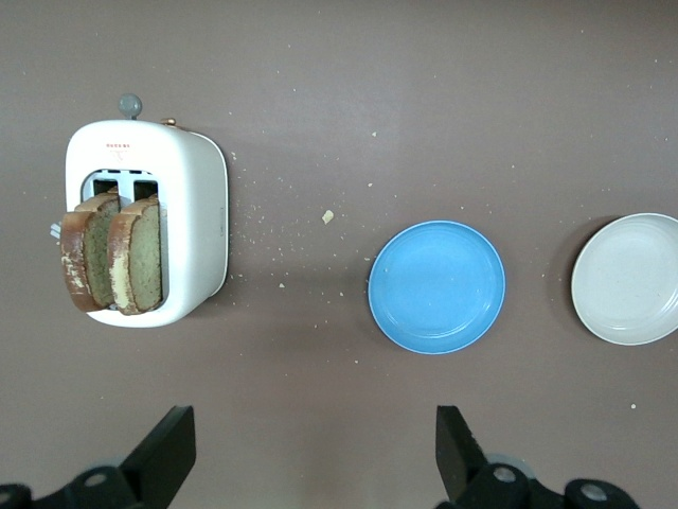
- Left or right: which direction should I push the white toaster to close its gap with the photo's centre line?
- Right.
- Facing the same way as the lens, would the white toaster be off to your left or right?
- Left.
